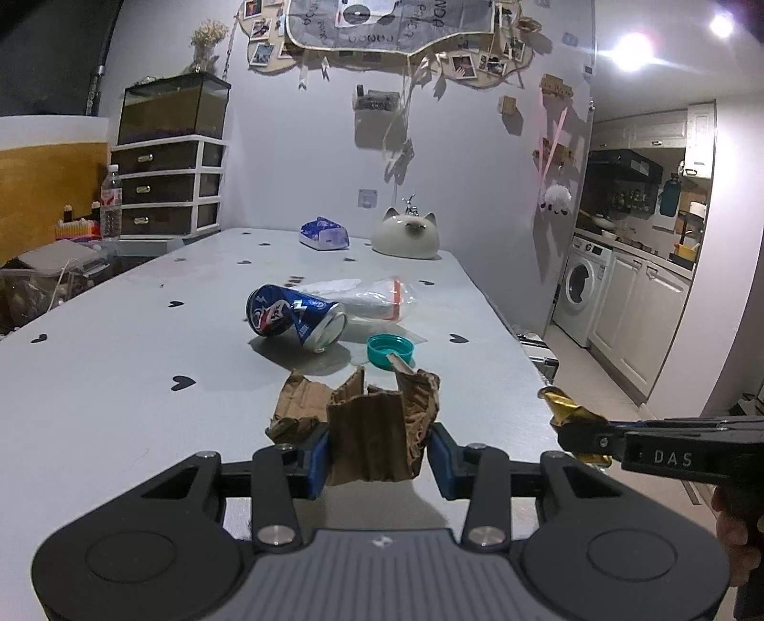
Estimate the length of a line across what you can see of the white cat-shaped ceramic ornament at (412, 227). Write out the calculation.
Actual size ~ 14.7 cm
Endpoints: (381, 222), (438, 232)
Size in the image = sqrt((438 - 381)**2 + (232 - 222)**2) = 58 px
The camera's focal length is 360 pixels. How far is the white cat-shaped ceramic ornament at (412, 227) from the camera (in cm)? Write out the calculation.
Depth = focal length * actual size / size in the image = 360 * 14.7 / 58 = 91.2 cm
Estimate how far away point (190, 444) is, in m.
0.225
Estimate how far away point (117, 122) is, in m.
0.842
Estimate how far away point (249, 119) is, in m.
0.898
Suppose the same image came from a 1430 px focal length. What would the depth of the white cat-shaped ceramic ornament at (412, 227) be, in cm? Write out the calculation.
Depth = focal length * actual size / size in the image = 1430 * 14.7 / 58 = 362.4 cm
